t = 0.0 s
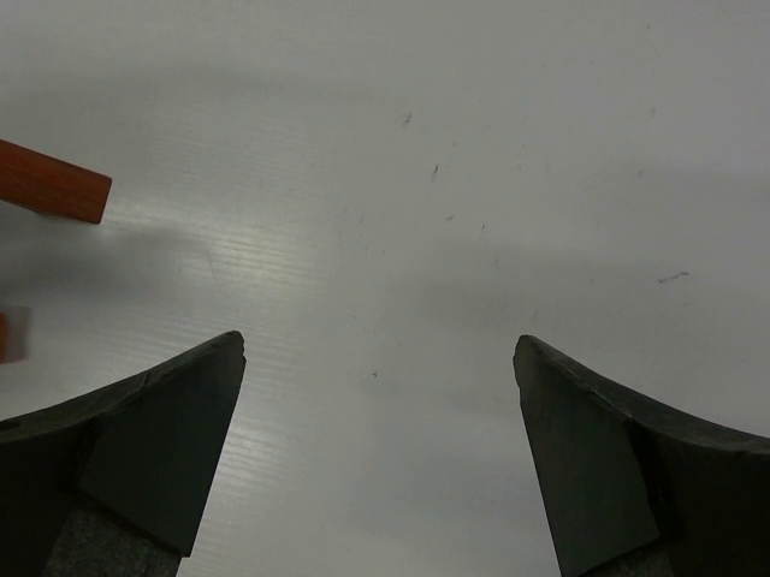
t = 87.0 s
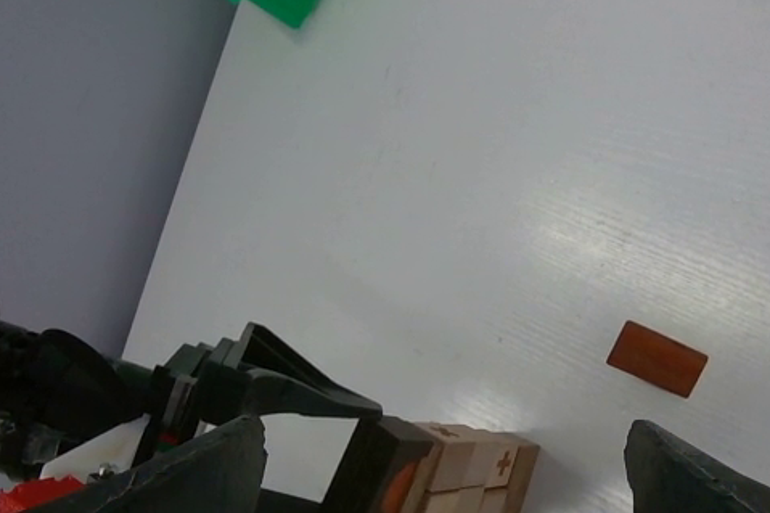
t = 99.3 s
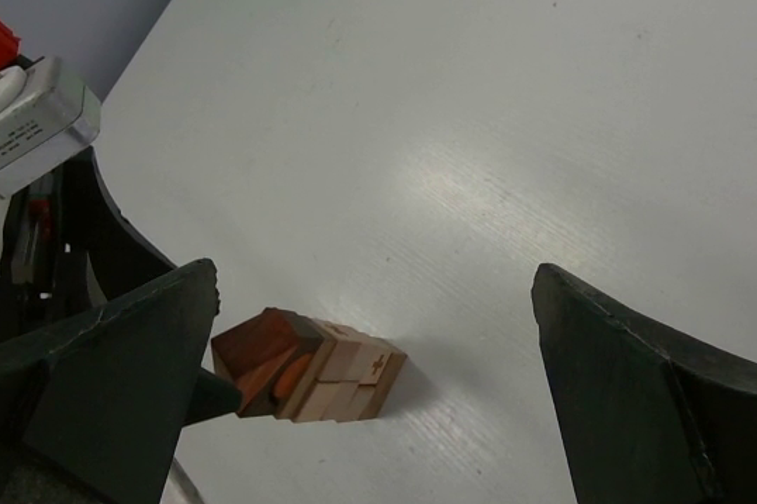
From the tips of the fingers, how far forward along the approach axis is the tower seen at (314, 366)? Roughly 6.2 cm
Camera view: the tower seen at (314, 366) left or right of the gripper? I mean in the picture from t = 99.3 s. Left
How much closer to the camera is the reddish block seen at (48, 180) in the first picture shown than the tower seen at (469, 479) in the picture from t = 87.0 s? 12.2 cm
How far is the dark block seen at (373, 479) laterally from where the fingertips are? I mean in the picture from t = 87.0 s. Left by 4.2 cm
